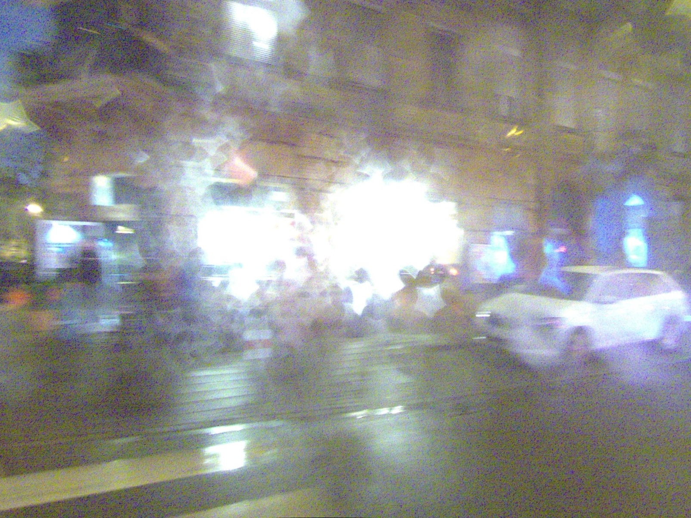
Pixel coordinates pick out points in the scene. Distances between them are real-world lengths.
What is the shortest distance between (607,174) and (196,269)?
45.2ft

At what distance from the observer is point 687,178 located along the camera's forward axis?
17.1 metres

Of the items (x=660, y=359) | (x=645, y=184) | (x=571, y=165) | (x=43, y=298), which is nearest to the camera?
(x=660, y=359)

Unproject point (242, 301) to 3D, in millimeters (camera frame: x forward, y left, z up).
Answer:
(8695, 2134, -850)

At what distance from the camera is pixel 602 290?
6.97m

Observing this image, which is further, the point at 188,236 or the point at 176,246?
the point at 188,236

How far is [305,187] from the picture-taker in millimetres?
9388

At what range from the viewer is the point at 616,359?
707 centimetres

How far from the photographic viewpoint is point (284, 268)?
9362 mm

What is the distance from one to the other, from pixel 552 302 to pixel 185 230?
664 cm

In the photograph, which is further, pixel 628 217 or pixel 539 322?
pixel 628 217

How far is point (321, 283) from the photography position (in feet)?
31.5

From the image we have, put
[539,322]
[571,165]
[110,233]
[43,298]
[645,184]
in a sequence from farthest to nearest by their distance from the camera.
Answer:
[645,184] → [571,165] → [110,233] → [43,298] → [539,322]

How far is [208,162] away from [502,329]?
6.25 m

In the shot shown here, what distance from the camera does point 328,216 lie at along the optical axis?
32.1 feet

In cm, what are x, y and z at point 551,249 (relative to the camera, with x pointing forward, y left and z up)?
(1458, -689, 30)

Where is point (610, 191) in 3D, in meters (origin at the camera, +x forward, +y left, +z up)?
(14.77, -8.93, 2.21)

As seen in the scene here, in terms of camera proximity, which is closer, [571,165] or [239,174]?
[239,174]

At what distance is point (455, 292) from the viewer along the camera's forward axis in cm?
1152

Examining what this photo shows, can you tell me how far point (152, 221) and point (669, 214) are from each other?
18.2 m

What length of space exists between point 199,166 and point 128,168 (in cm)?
159

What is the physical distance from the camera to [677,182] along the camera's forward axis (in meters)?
16.8

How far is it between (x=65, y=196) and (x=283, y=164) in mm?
4680
